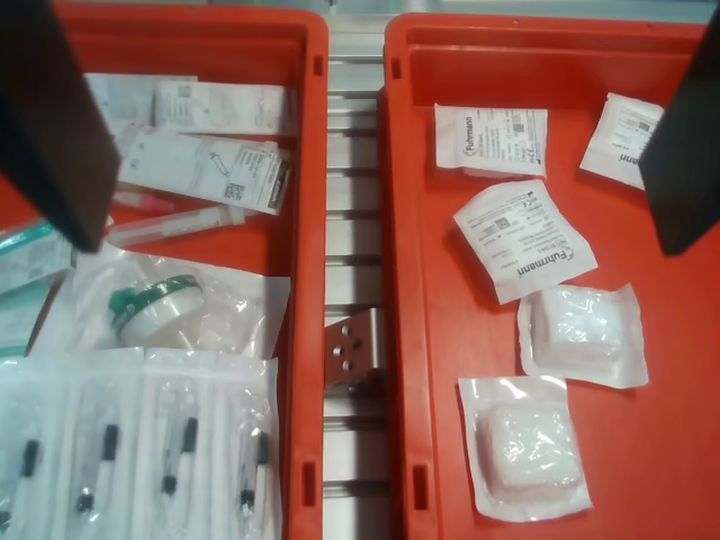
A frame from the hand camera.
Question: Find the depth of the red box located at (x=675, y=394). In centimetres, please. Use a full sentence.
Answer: Relative to the camera, the red box located at (x=675, y=394) sits at a depth of 45.3 cm.

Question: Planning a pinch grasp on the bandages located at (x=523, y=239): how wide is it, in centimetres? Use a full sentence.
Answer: From the image, the width of the bandages located at (x=523, y=239) is estimated at 6.9 cm.

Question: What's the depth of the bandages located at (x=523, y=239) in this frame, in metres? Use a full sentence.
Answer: Along the camera's viewing axis, the bandages located at (x=523, y=239) is 0.472 m out.

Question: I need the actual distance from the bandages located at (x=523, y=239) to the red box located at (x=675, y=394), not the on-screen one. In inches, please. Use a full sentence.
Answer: The distance from the bandages located at (x=523, y=239) to the red box located at (x=675, y=394) is 5.5 in.

